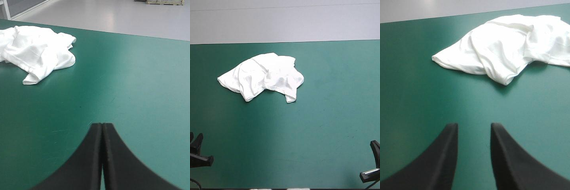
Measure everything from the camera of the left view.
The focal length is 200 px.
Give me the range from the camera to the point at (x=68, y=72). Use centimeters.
It's 52.0cm away.

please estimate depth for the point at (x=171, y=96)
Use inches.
About 17.5in from the camera.

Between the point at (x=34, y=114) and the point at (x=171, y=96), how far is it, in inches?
11.8in

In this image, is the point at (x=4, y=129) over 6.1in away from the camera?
Yes.

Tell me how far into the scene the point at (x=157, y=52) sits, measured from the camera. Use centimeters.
Somewhere near 62.4cm.

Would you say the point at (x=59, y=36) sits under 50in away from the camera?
Yes.

